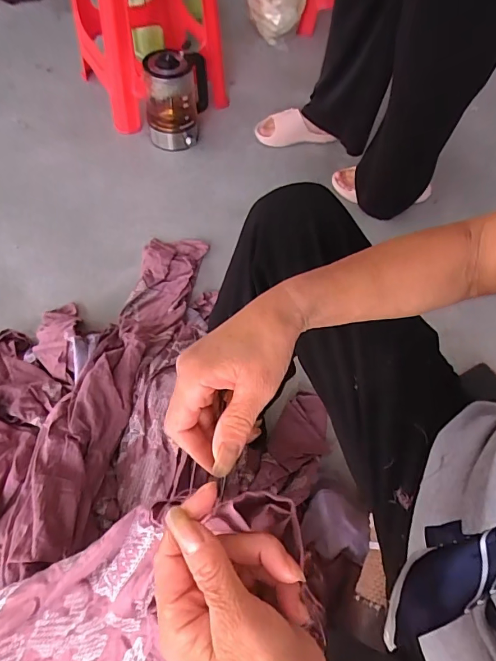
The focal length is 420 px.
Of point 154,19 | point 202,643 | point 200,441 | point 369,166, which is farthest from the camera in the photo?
point 154,19

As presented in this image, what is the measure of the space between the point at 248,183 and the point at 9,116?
696mm

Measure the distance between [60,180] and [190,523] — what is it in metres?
1.00

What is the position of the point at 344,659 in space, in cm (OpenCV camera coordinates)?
(10.2, 34.9, 44.3)

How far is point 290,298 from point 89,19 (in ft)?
3.91

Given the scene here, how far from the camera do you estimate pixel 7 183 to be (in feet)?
3.28

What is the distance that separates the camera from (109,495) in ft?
1.86

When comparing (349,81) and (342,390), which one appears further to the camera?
(349,81)

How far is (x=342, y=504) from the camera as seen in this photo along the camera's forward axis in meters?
0.65

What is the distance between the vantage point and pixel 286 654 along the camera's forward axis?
191 millimetres

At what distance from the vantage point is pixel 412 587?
0.889 ft

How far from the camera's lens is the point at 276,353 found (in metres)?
0.26

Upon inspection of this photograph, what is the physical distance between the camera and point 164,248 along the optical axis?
0.92m

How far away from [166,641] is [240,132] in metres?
1.22

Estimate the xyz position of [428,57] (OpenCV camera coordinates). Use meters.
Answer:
(0.372, -0.561, 0.858)

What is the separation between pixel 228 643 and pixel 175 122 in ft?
3.69

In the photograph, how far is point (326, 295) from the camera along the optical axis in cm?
28.9

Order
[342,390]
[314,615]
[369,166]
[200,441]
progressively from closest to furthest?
[200,441]
[342,390]
[314,615]
[369,166]

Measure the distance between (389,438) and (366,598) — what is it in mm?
213

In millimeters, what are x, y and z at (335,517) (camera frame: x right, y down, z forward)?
(132, 283, 633)

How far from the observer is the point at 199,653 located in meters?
0.20
